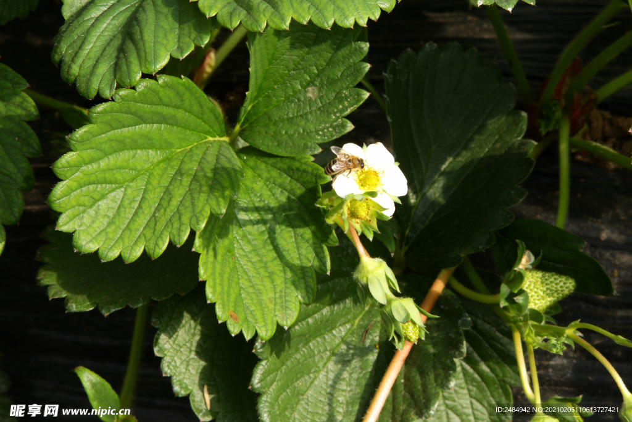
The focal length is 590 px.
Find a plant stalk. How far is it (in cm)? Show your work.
Position in the image: (564, 169)
Endpoints: (561, 228), (565, 111)
Apparent size = √((565 − 561)² + (228 − 111)²) = 117 px
True size ≈ 4.7 cm
Depth = focal length × true size / apparent size = 590 × 4.7 / 117 = 23.7 cm
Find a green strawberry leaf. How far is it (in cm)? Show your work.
Position in the image: (455, 152)
Endpoints: (449, 46), (458, 262)
Apparent size = √((458 − 449)² + (262 − 46)²) = 216 px
True size ≈ 8.6 cm
Depth = focal length × true size / apparent size = 590 × 8.6 / 216 = 23.5 cm
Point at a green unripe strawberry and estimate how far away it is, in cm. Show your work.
Position in the image: (546, 288)
Endpoints: (523, 288), (574, 287)
Apparent size = √((574 − 523)² + (288 − 287)²) = 51 px
True size ≈ 1.8 cm
Depth = focal length × true size / apparent size = 590 × 1.8 / 51 = 20.8 cm
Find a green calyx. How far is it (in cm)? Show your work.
Position in the image: (353, 212)
Endpoints: (316, 202), (389, 219)
Apparent size = √((389 − 316)² + (219 − 202)²) = 75 px
True size ≈ 2.3 cm
Depth = focal length × true size / apparent size = 590 × 2.3 / 75 = 18.1 cm
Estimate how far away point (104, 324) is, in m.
0.270
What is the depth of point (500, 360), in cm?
22.9
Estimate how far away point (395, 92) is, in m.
0.237
